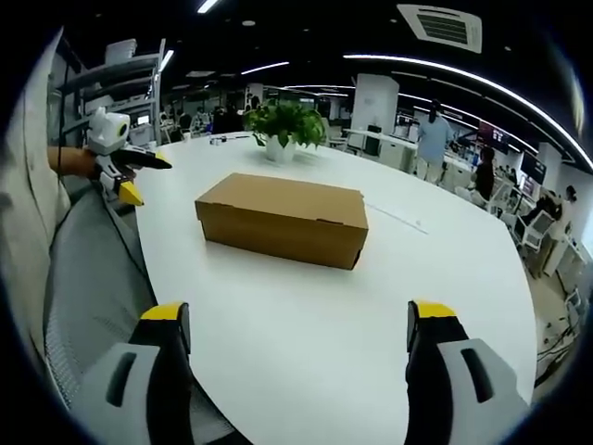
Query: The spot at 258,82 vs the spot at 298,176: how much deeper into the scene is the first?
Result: 4.69 m
